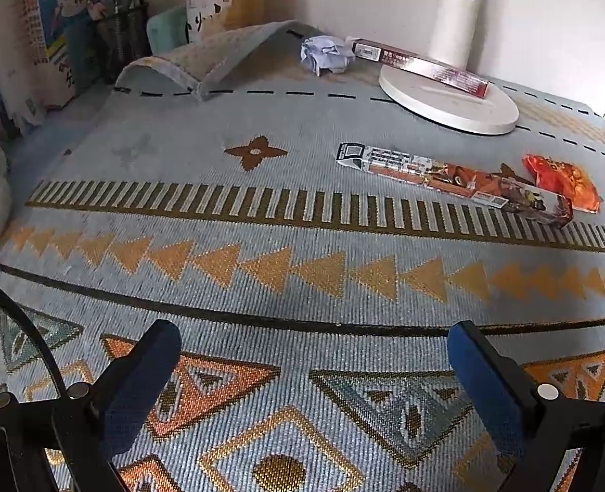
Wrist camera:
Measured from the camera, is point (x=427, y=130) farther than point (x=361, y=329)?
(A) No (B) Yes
(B)
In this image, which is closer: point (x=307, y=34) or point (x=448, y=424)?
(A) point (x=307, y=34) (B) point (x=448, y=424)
(B)
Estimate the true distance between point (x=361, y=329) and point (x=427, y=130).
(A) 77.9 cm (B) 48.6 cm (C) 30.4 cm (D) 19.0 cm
(D)
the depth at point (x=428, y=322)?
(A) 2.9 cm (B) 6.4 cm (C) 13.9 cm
(C)
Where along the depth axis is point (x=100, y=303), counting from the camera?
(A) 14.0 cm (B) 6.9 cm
(A)
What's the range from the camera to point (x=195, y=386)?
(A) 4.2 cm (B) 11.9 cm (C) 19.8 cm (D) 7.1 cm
(B)
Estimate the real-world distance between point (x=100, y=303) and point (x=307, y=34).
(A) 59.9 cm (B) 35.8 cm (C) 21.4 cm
(B)
